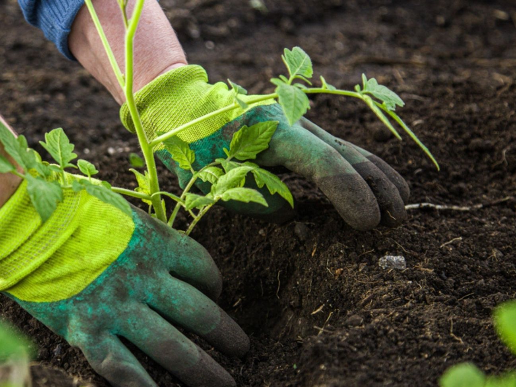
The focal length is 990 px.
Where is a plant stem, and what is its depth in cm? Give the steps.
Pixel: (207, 117)
Edges: (150, 141), (276, 94)
Apparent span = √((276 − 150)² + (141 − 94)²) = 134 px
Physical span ≈ 9.4 cm
Distance = focal length × physical span ÷ apparent span = 990 × 9.4 ÷ 134 = 69.4 cm
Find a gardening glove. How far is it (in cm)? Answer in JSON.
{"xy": [111, 291], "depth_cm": 69.6}
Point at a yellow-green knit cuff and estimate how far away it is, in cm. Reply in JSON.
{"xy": [18, 237], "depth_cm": 67.7}
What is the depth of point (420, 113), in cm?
96.7
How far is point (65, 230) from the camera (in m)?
0.688
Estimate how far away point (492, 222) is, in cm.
81.8
